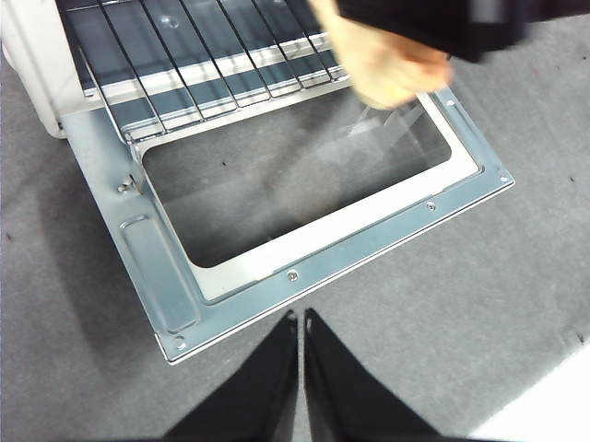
<question>From the camera, how far is the bread at pixel (x=387, y=64)? A rough figure will do.</question>
<answer>20 cm</answer>
<question>Can you tell how far point (x=41, y=238) is from the camera? A rough figure will do.</question>
<answer>27 cm</answer>
<question>Report the depth value at point (x=491, y=424). A rough figure will do.</question>
<answer>30 cm</answer>
<question>Who's closer to the camera, point (x=8, y=191) or point (x=508, y=137)?</question>
<answer>point (x=8, y=191)</answer>
<question>Point (x=292, y=98) closer than point (x=24, y=196)?</question>
<answer>no</answer>
<question>Point (x=371, y=334) — depth? A rough figure will do.</question>
<answer>30 cm</answer>
